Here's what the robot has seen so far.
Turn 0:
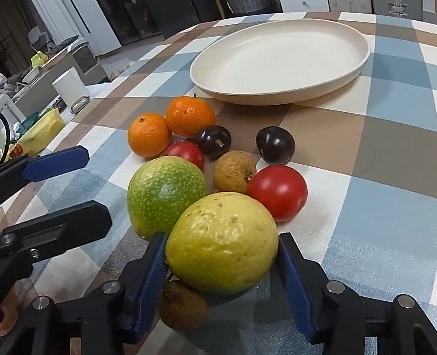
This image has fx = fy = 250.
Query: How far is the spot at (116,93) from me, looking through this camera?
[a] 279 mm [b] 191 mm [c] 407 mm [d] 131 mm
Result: [c]
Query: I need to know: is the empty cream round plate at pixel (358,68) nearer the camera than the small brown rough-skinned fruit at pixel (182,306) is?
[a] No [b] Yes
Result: [a]
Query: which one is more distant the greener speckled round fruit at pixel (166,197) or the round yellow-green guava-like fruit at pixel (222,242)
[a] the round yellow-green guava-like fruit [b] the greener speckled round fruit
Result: [b]
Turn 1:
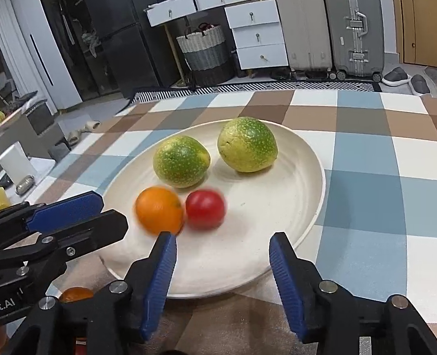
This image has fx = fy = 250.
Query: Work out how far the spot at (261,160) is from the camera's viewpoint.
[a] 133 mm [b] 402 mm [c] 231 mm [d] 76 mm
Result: [c]
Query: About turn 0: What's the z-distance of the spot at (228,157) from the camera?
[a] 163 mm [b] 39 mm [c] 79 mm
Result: [a]
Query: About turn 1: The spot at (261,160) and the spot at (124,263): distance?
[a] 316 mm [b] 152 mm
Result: [b]
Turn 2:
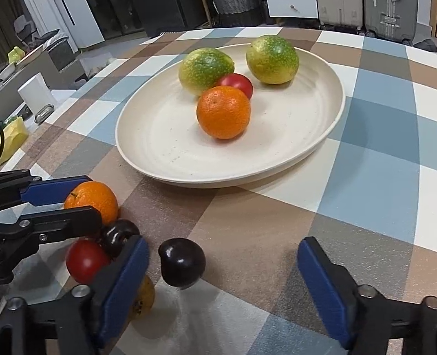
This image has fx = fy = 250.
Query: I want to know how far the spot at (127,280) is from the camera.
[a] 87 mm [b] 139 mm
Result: [a]
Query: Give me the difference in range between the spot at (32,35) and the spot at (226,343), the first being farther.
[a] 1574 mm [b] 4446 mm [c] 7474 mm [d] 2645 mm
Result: [d]
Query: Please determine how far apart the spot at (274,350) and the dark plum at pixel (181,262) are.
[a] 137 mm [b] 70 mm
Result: [b]
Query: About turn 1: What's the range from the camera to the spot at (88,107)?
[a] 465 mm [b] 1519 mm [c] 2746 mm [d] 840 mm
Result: [c]
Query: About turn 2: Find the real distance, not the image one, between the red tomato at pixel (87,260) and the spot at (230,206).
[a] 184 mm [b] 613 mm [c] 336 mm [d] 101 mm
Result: [d]
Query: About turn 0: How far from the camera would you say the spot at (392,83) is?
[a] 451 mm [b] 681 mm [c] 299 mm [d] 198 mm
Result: [d]
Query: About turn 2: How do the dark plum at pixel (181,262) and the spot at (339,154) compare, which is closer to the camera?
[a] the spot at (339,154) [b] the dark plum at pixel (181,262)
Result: [b]
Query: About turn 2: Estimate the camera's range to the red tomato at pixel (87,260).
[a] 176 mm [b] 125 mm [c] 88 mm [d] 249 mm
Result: [b]
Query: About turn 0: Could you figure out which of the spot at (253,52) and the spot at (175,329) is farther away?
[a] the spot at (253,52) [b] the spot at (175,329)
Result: [a]
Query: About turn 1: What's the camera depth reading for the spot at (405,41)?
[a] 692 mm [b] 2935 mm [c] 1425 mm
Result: [c]
